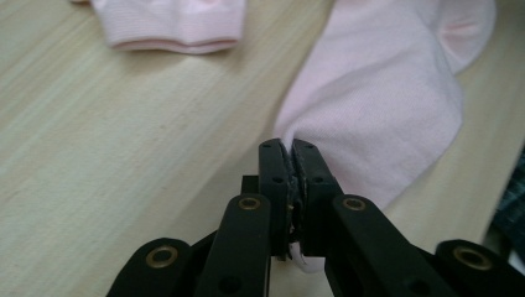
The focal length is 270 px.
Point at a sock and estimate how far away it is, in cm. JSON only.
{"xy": [374, 98], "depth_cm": 9.7}
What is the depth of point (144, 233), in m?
0.11
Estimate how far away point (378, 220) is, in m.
0.06
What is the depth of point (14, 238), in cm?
10.8
